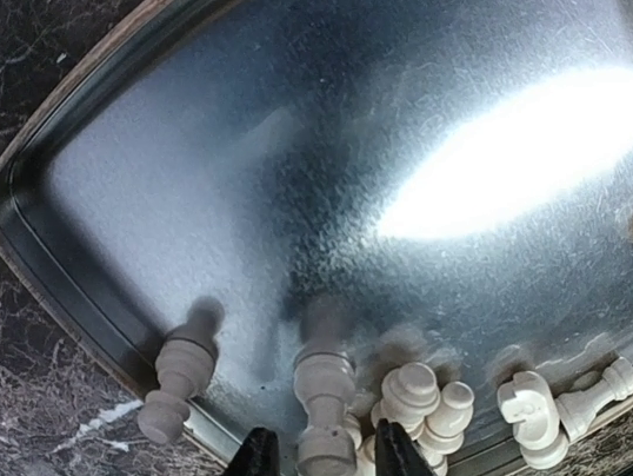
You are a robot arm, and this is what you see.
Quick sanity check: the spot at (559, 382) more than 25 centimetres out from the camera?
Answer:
No.
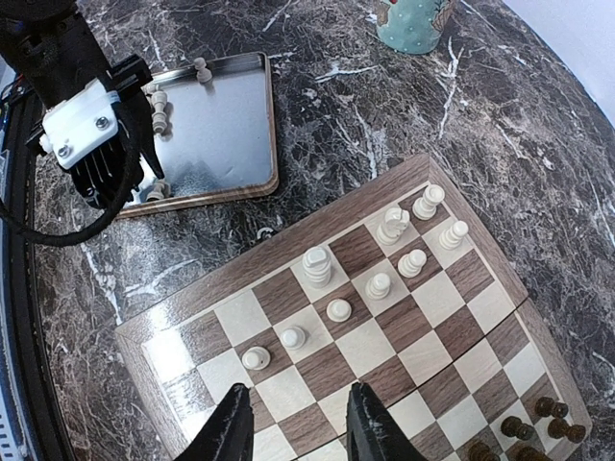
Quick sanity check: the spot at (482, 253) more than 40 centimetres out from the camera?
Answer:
No.
